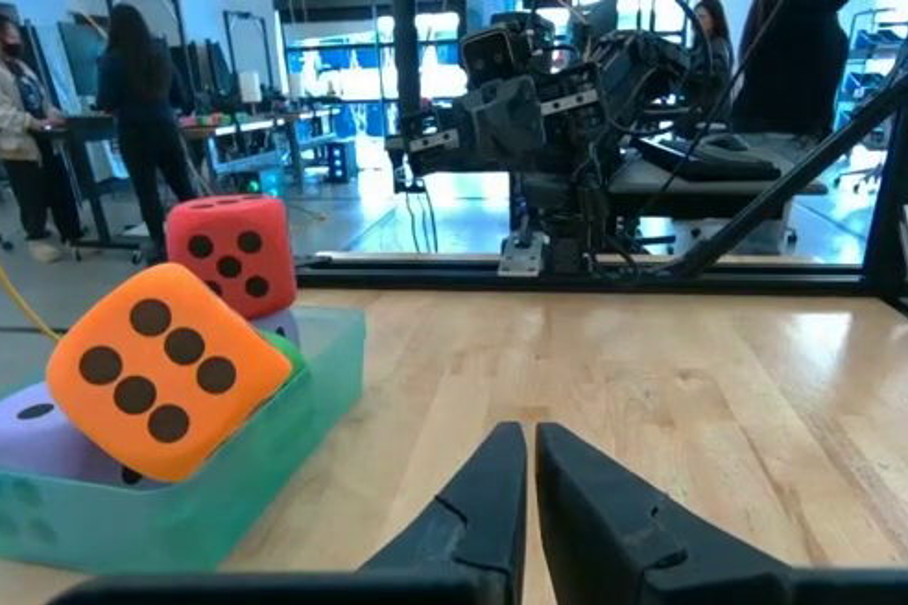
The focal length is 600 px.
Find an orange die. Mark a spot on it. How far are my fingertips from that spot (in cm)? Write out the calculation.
Where the fingertips would meet: at (526, 443), depth ≈ 11.0 cm
Orange die: at (165, 367), depth ≈ 27.6 cm
Ahead = object depth - fingertip depth = 27.6 - 11.0 = 16.6 cm
Right of the fingertips ≈ -15.2 cm
Down from the fingertips ≈ -0.5 cm
Total distance = √(ahead² + right² + down²) = √(16.6² + (-15.2)² + (-0.5)²) = 22.5 cm
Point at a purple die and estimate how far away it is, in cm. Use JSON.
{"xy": [21, 439], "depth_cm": 30.4}
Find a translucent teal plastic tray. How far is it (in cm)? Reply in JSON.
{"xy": [95, 528], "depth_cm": 29.9}
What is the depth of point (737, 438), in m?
0.430
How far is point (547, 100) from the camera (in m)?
0.543
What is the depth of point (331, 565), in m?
0.325
